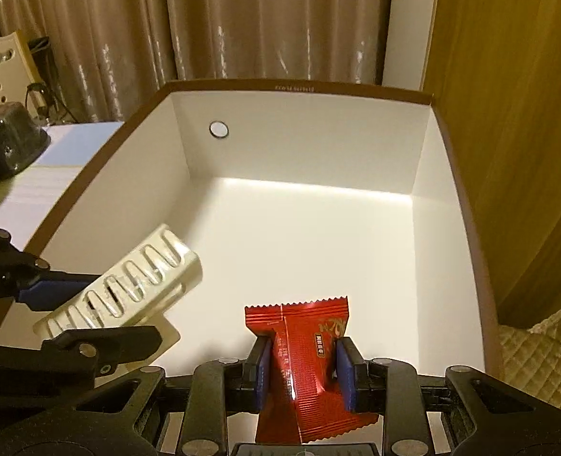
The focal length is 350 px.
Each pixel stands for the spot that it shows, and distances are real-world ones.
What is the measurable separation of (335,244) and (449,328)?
5.96 inches

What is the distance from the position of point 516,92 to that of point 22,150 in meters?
0.714

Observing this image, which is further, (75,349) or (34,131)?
(34,131)

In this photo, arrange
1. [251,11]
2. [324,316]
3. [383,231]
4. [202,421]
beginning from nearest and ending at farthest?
[202,421], [324,316], [383,231], [251,11]

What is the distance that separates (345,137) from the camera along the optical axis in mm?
319

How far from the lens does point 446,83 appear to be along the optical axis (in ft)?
1.313

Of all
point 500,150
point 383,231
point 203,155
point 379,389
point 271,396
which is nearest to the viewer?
point 379,389

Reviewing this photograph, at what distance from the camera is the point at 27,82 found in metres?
0.985

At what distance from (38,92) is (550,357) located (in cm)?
147.6

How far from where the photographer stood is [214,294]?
0.931 ft

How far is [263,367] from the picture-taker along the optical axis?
105mm

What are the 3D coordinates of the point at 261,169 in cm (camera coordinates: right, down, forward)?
(-1.9, -6.0, 36.5)

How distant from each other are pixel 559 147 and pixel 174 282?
53.9 cm

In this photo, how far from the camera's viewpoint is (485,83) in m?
0.381

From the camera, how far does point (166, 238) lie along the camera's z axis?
161mm

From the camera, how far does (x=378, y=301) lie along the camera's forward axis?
27.1cm

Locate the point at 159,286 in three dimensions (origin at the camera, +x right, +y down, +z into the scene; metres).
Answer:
(-0.054, 0.025, 0.150)

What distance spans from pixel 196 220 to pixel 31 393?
27.0 cm

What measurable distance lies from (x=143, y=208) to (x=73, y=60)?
152.6cm

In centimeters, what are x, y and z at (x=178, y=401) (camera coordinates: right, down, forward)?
(-2.7, 4.4, 8.2)

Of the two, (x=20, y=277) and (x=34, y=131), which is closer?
(x=20, y=277)

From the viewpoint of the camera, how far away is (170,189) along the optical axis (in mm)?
347

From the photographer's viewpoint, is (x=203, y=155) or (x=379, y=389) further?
(x=203, y=155)
